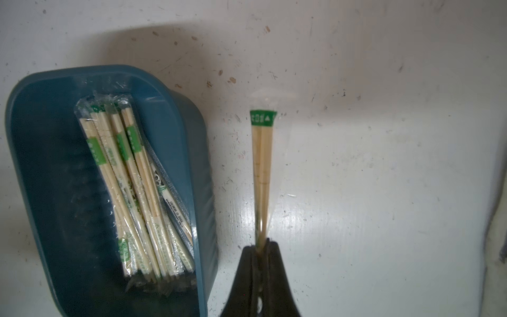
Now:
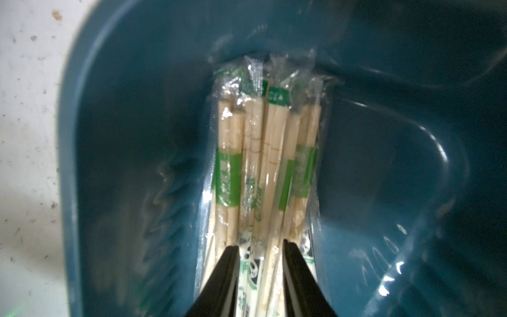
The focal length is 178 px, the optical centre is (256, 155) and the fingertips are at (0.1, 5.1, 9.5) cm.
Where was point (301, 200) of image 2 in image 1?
[137, 153]
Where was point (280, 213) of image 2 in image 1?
[127, 161]
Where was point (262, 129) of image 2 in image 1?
[101, 125]
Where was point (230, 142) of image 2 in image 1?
[90, 134]
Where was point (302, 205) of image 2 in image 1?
[139, 156]
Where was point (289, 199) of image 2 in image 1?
[129, 153]
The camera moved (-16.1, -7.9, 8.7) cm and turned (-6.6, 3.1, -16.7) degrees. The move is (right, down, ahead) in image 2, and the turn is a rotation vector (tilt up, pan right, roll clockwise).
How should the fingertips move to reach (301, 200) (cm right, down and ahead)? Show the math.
Same point in image 1: (137, 153)
Lens distortion: small
With the camera's turn undone = (137, 153) rotated by (6.6, -3.1, 16.7) degrees = (129, 94)
Shift in x = 129 - 301 = -172 px
Pixels from centre = 129 - 256 = -127 px
Depth = (focal length * move right - pixels from centre * move ahead) / shift = (178 * (-16.1) - (-127) * 8.7) / (-172) = (-2865.8 - (-1104.9)) / (-172) = -1760.9 / (-172) = 10.2 cm
Right of the camera: about 2.6 cm
Down from the camera: about 2.4 cm
From the fingertips = (right, down, depth) - fingertips = (2.6, 2.4, 10.2) - (0.1, 5.1, 9.5) = (2.5, -2.7, 0.7) cm
If I closed now, would that point be between the fingertips? no
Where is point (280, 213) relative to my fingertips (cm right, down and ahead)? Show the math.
Same point in image 1: (127, 161)
Lens distortion: small
With the camera's turn undone = (127, 161) rotated by (6.6, -3.1, 16.7) degrees = (117, 100)
Shift in x = 117 - 280 = -163 px
Pixels from centre = 117 - 256 = -139 px
Depth = (focal length * move right - pixels from centre * move ahead) / shift = (178 * (-16.1) - (-139) * 8.7) / (-163) = (-2865.8 - (-1209.3)) / (-163) = -1656.5 / (-163) = 10.2 cm
Right of the camera: about 1.4 cm
Down from the camera: about 3.1 cm
From the fingertips = (right, down, depth) - fingertips = (1.4, 3.1, 10.2) - (0.1, 5.1, 9.5) = (1.3, -2.0, 0.7) cm
If I closed now, would that point be between the fingertips? no
